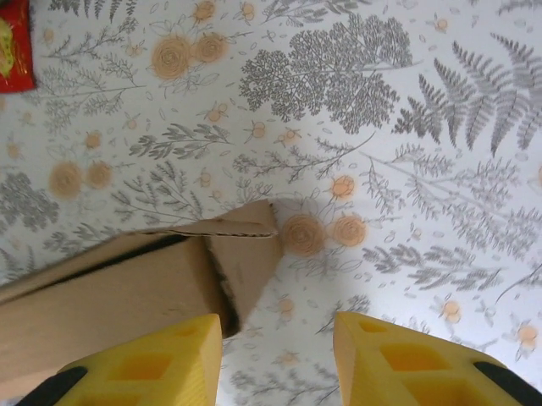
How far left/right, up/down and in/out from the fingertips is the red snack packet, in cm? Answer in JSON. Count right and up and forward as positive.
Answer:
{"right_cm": -27.9, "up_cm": 7.2, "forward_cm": 32.5}
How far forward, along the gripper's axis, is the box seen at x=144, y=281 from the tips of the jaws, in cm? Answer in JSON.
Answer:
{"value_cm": 4.1}
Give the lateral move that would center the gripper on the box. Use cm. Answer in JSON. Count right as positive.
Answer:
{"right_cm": -5.4}
